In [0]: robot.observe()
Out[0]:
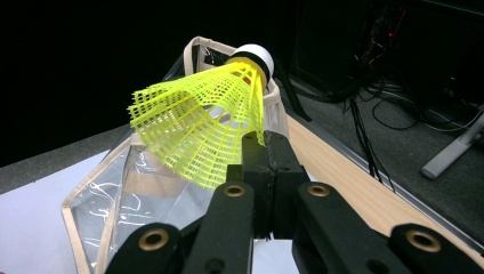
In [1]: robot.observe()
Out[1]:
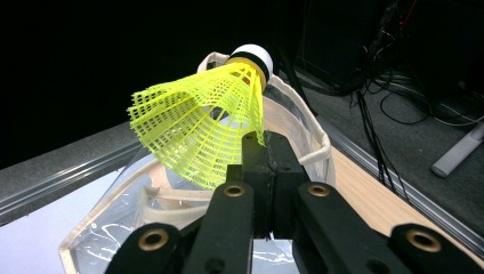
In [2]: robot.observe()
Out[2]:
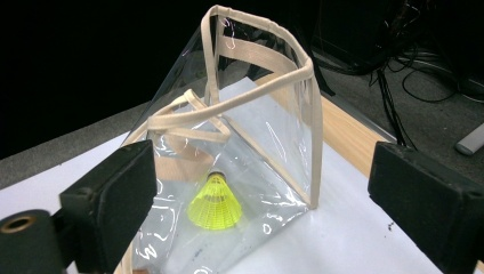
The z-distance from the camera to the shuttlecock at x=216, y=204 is 0.30 meters.
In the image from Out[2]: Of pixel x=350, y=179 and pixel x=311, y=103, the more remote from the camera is pixel x=350, y=179.
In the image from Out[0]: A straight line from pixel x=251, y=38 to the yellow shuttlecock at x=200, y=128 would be 1.25 meters long.
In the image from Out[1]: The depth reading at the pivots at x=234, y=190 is 0.07 meters.
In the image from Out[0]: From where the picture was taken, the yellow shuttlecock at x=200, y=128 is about 0.16 meters away.
